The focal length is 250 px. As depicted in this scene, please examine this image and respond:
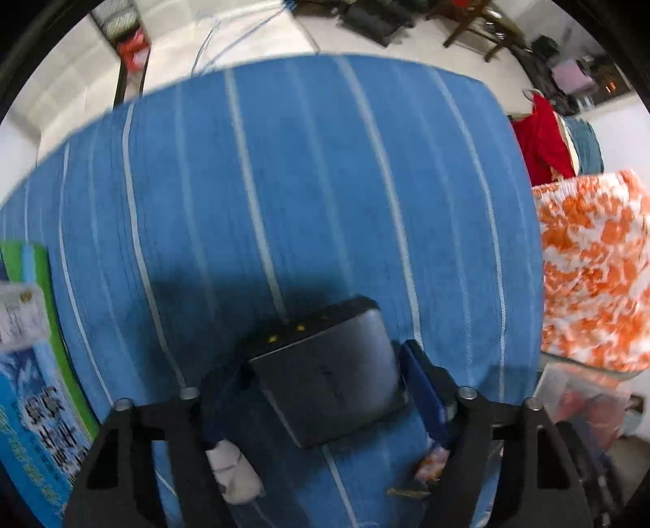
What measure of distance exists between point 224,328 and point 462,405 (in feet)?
0.335

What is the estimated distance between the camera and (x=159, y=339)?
10.1cm

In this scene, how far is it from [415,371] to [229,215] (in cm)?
10.3

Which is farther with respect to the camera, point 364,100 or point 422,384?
point 364,100

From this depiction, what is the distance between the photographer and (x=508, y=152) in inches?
5.02

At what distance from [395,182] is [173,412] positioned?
135mm

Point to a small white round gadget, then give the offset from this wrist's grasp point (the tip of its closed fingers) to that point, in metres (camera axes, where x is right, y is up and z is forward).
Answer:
(235, 475), offset (-0.049, -0.074, -0.034)

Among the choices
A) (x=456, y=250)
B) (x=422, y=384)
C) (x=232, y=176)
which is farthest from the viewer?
(x=456, y=250)

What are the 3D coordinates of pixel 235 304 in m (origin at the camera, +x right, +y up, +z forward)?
(-0.041, -0.013, 0.107)

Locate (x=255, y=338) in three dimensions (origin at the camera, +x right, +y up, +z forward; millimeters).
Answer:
(-33, -29, 108)

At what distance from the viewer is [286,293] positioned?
0.110 m

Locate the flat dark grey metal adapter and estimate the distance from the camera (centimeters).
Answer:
(325,373), 8.8 centimeters

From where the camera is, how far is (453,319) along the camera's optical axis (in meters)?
0.126

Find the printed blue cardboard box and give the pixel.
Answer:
[29,385]

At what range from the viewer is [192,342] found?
0.104 metres

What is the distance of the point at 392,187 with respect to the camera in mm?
115

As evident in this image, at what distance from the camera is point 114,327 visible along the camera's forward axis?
0.096 m

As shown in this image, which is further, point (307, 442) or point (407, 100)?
point (407, 100)

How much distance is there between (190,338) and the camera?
4.09 inches

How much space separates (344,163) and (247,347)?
9.6cm
